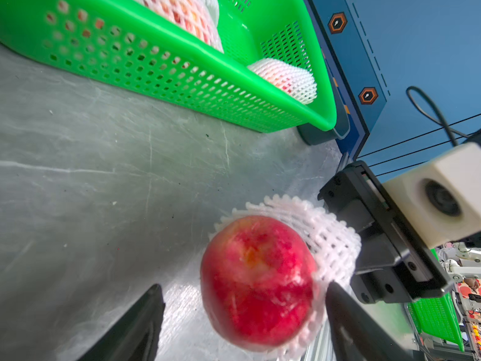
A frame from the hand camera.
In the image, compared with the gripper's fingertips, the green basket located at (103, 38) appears higher.
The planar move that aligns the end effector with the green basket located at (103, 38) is 8.3 cm left and 10.1 cm up.
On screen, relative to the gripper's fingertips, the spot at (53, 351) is lower.
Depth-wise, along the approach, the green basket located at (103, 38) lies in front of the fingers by 8.0 cm.
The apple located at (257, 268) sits 8.9 cm from the camera.
